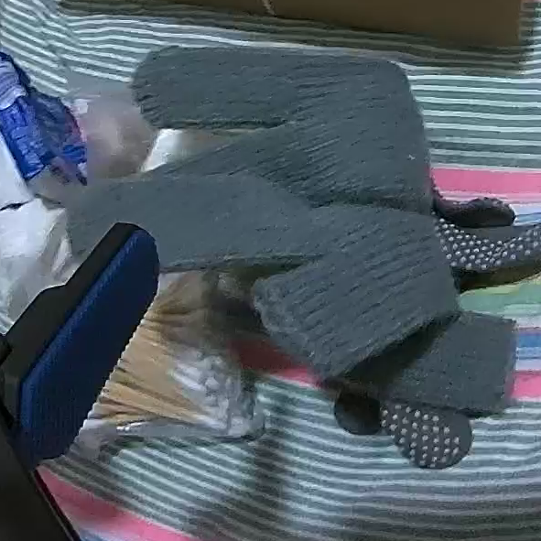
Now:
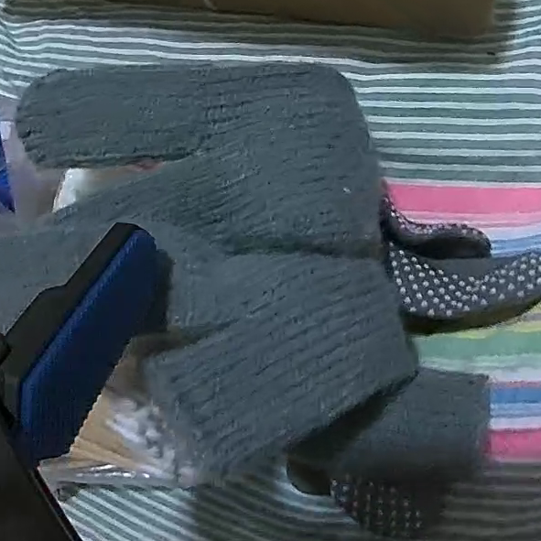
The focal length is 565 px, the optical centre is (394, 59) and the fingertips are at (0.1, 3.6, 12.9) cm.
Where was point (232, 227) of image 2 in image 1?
[316, 184]
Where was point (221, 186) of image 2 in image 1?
[309, 150]
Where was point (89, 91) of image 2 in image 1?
[196, 67]
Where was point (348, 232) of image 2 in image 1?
[412, 190]
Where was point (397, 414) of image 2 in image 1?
[440, 352]
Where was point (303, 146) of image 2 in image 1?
[376, 121]
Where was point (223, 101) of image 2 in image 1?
[312, 81]
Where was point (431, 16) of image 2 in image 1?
[466, 29]
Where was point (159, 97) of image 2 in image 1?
[259, 75]
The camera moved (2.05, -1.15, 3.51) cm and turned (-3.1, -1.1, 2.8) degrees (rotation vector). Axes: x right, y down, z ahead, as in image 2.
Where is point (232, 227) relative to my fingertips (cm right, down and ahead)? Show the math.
In image 1: (316, 184)
Lens distortion: too large to triangulate
Depth ≈ 12.2 cm
Right of the camera ≈ -3.7 cm
Down from the camera ≈ 3.9 cm
From the fingertips = (right, down, depth) - fingertips = (-3.7, 3.9, 12.2) - (0.1, 3.6, 12.9) = (-3.8, 0.3, -0.7) cm
Would closing now pinch that exact spot? maybe
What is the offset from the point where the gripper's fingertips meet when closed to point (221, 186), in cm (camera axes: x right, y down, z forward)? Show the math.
In image 1: (309, 150)
Lens distortion: too large to triangulate
Depth ≈ 12.6 cm
Right of the camera ≈ -4.1 cm
Down from the camera ≈ 3.0 cm
From the fingertips = (right, down, depth) - fingertips = (-4.1, 3.0, 12.6) - (0.1, 3.6, 12.9) = (-4.2, -0.6, -0.3) cm
Would closing now pinch that exact spot? maybe
